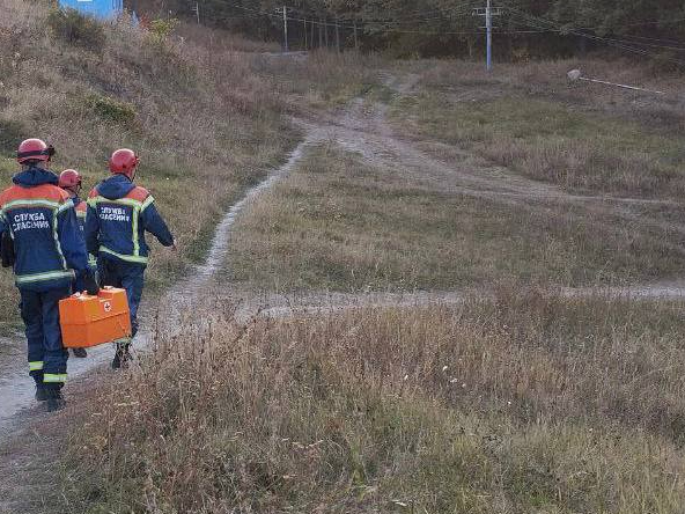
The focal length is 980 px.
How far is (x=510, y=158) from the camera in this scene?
36.1 m

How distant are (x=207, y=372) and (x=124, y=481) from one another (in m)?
1.21

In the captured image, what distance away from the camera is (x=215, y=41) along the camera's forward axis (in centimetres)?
6905

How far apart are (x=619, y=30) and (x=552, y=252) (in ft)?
125

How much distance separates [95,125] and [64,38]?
869 centimetres

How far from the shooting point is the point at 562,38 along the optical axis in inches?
2431

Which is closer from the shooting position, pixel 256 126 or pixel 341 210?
pixel 341 210

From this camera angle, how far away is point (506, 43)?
65.2 meters

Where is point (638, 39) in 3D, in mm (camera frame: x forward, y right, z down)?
(55002, 15860, -11715)

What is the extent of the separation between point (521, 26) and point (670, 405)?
187 ft

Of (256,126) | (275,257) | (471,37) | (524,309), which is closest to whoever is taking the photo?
(524,309)

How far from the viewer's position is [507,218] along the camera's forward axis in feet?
79.7

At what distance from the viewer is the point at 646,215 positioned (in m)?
27.4

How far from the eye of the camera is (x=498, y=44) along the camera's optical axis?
6565 cm

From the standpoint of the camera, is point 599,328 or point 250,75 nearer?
point 599,328

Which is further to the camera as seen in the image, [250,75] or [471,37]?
[471,37]

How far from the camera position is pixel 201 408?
5.74 meters

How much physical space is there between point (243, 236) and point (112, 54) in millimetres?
17214

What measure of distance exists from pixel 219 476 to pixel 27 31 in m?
26.1

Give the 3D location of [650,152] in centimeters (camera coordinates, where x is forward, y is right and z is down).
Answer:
(3610, 1088, -371)

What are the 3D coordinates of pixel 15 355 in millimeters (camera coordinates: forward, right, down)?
(9046, -3102, 938)

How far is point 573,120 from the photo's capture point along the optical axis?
140ft

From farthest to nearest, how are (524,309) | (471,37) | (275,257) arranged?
(471,37), (275,257), (524,309)
